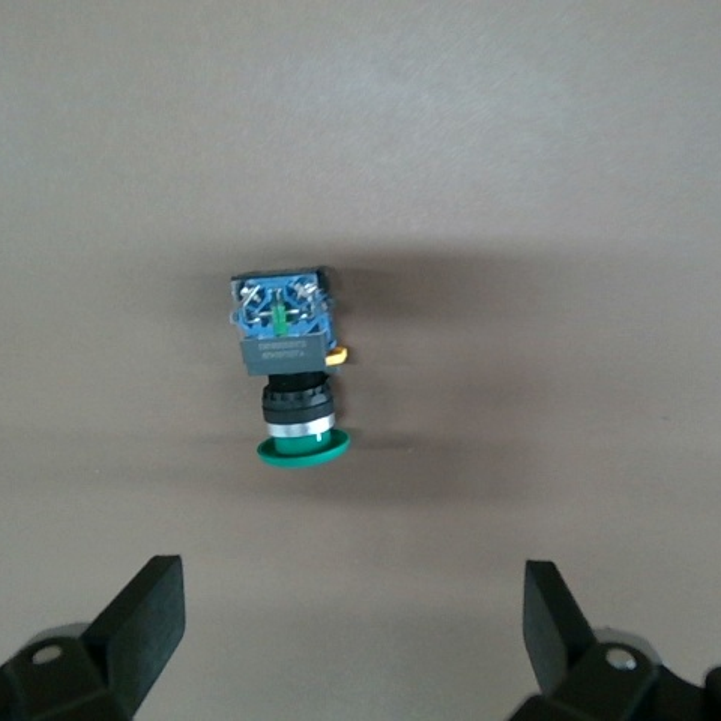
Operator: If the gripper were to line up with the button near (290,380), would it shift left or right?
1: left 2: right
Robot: 1
